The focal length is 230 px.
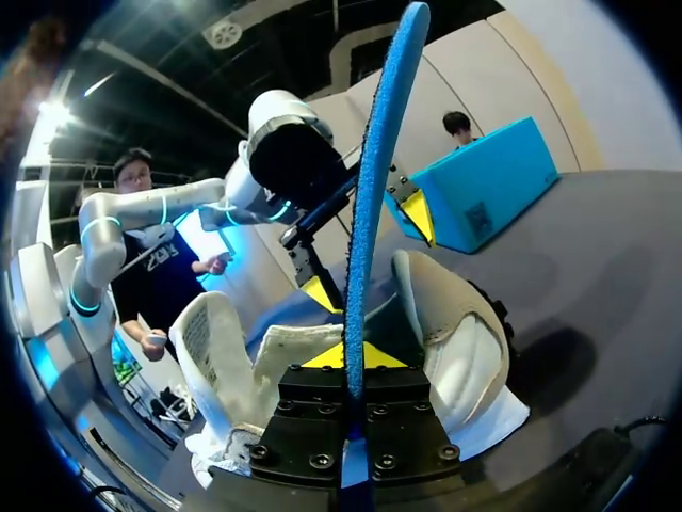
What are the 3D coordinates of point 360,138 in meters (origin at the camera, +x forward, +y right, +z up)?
(1.633, 0.040, 1.011)

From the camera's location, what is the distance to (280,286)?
2.028 meters

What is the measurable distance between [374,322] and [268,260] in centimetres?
202.8

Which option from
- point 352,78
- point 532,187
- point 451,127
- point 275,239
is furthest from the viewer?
point 352,78

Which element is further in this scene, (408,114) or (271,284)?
(271,284)

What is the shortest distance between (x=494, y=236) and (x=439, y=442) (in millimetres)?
335

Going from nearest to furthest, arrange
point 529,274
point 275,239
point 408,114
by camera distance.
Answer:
point 529,274 → point 408,114 → point 275,239

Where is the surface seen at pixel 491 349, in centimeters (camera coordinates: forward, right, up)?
(8.6, 6.4, -4.1)

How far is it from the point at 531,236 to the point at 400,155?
5.594 feet

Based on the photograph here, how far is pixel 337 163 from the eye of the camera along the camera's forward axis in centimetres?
18.9

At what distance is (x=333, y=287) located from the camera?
0.187 meters

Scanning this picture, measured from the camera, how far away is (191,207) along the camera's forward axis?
0.519 meters

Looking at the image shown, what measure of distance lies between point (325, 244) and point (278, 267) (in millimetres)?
621

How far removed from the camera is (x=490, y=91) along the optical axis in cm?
120.6

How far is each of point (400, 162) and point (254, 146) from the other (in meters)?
1.802

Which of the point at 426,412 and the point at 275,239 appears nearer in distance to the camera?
the point at 426,412

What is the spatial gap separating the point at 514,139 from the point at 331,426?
447 millimetres

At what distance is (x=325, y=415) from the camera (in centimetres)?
6.4

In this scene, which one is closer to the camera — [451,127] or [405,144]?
[451,127]

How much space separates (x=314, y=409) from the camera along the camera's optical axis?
2.67 inches

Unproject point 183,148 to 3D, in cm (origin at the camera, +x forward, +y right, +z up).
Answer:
(347.2, -389.0, 256.8)

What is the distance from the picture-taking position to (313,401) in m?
0.072

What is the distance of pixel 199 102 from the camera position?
269.4 cm
